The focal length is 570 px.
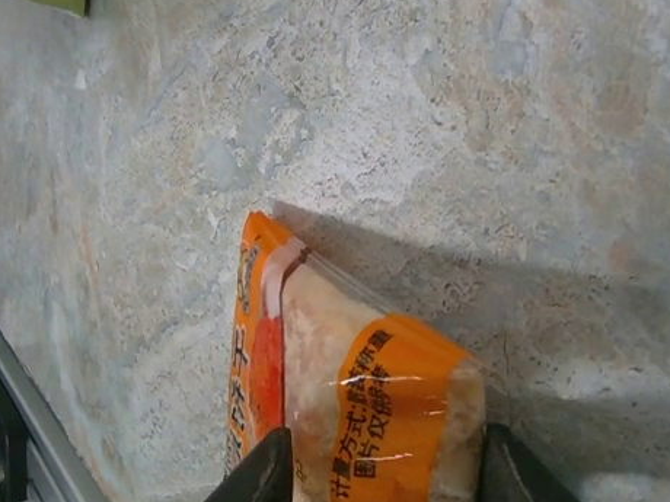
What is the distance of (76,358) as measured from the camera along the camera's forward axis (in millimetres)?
258

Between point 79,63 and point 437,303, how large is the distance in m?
0.19

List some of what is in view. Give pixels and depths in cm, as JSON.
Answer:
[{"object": "cream paper bag", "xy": [408, 445], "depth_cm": 8.1}]

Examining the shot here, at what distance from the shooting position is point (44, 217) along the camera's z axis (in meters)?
0.28

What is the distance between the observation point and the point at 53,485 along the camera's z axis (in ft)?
0.99

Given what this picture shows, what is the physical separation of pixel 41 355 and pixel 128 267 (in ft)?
0.42

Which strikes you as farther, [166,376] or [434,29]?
[166,376]

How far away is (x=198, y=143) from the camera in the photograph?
163 mm

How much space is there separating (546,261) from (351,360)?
0.03 meters

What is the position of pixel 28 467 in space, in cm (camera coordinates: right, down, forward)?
(-17.6, 12.5, 33.9)

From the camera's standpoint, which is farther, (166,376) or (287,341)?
(166,376)

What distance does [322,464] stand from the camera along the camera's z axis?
3.55 inches

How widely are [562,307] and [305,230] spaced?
0.207 feet

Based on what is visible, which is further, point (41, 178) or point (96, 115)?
point (41, 178)

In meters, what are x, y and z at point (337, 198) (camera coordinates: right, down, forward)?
(0.001, -0.011, 0.121)

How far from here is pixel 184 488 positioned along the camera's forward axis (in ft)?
0.61

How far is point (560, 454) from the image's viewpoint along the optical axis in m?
0.09

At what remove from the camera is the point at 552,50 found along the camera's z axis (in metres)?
0.08
